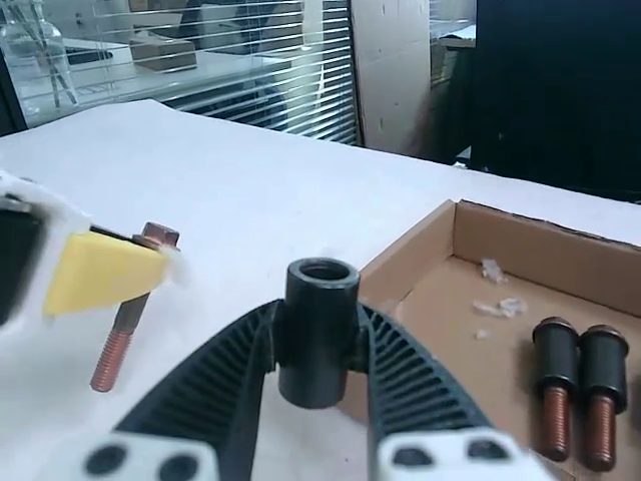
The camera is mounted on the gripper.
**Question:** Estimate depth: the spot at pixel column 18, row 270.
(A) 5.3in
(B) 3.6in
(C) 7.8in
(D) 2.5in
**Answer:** A

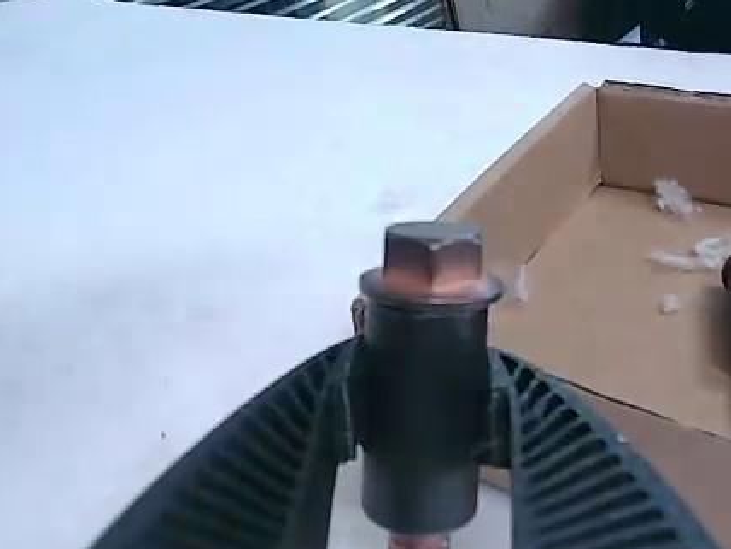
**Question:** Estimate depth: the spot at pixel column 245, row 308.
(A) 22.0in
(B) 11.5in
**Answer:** B

